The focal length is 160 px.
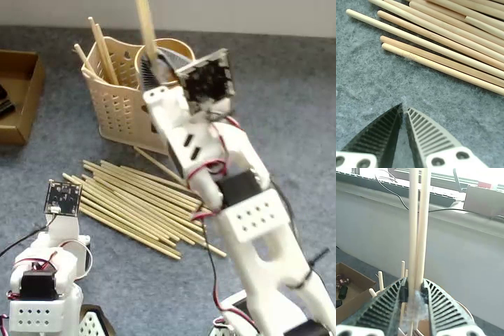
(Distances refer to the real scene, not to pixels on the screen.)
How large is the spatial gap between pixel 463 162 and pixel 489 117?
7.9 centimetres

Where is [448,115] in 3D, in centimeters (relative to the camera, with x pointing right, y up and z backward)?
(2.4, -2.6, -13.4)

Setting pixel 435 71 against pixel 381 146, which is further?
pixel 435 71

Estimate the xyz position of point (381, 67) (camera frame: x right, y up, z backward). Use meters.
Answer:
(-0.035, 0.015, -0.140)

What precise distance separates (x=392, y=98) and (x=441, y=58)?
0.179 feet

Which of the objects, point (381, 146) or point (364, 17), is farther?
point (364, 17)

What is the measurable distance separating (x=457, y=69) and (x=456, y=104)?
0.096 feet

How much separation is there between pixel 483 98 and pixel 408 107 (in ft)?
0.21

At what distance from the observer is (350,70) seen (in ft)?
0.46

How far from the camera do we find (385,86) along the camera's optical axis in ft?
0.46

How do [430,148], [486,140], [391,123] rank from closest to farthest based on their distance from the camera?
1. [430,148]
2. [391,123]
3. [486,140]

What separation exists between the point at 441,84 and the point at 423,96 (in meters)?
0.02

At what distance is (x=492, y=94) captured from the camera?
0.13 m

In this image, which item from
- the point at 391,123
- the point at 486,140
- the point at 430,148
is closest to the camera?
the point at 430,148

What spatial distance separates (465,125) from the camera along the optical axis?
133mm

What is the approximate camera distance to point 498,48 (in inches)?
5.20

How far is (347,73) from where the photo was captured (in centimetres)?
14.1

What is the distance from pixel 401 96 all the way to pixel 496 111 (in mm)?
80

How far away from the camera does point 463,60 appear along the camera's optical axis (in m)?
0.13

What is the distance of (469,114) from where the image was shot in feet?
0.44

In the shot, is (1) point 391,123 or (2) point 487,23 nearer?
(1) point 391,123

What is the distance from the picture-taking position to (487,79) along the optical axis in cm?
13.2

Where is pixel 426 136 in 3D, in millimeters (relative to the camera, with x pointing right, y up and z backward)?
(3, -29, -86)
